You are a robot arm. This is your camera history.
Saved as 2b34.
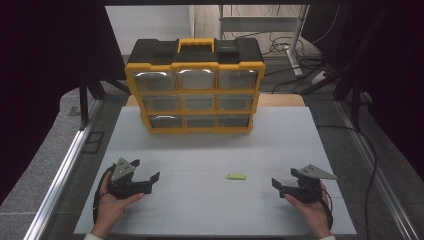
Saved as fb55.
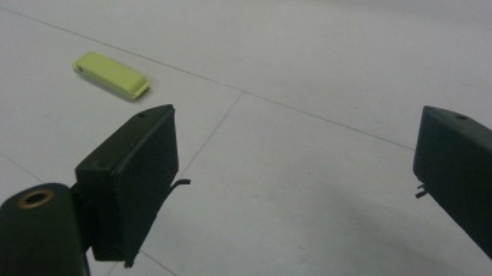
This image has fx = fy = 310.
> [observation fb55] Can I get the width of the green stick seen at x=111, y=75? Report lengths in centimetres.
1.7 cm
